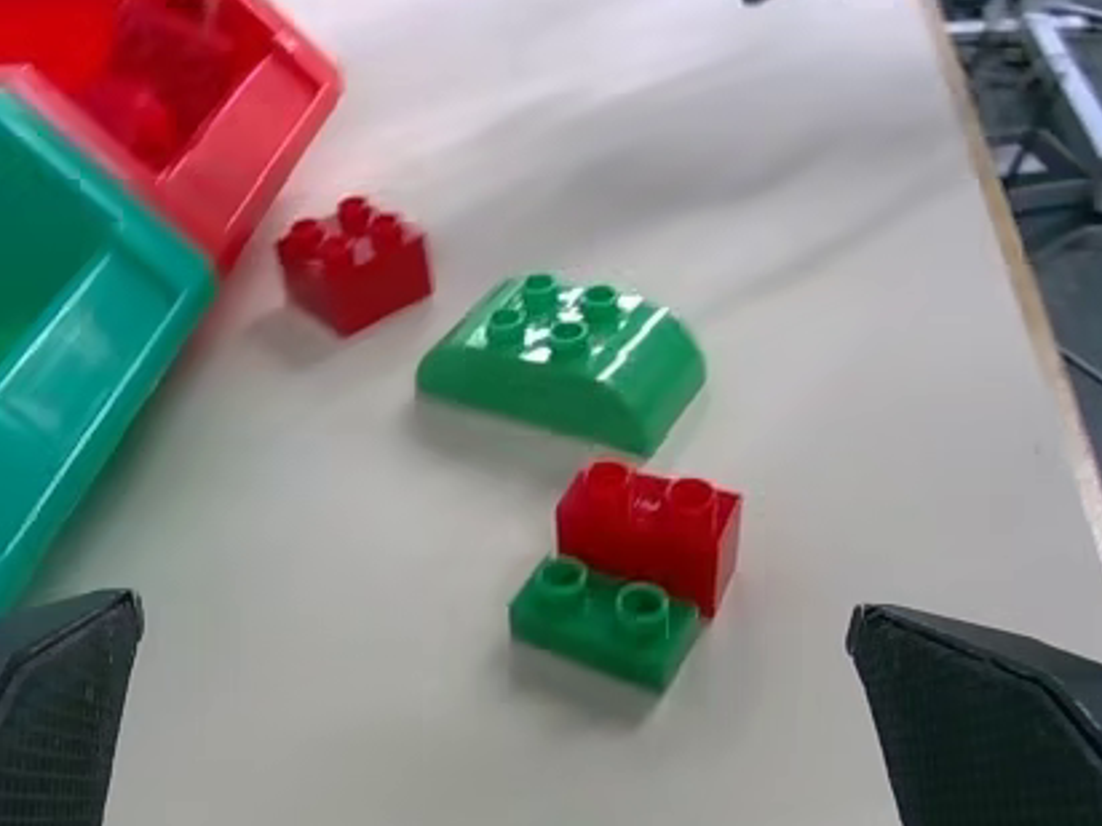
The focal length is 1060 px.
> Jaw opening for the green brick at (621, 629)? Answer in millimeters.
18 mm.
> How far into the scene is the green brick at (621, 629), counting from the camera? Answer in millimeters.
195 mm.
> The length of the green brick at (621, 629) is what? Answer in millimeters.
33 mm.
